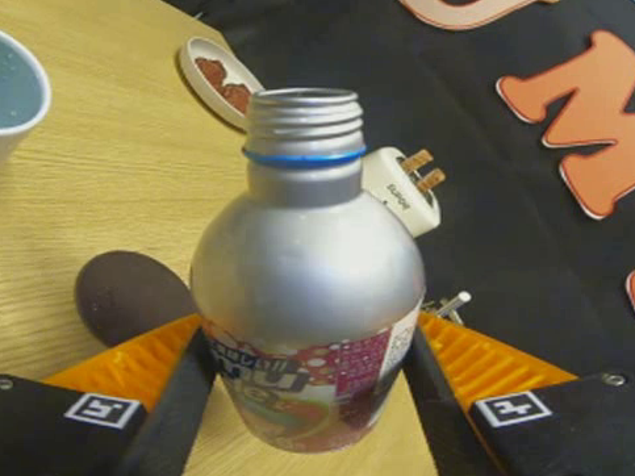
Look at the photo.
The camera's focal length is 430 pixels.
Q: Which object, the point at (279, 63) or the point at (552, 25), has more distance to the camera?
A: The point at (279, 63).
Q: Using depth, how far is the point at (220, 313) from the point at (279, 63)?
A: Around 30 inches.
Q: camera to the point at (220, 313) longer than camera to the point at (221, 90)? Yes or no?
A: No.
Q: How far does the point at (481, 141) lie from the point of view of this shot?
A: Around 25 inches.
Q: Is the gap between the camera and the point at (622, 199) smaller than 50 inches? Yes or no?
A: Yes.
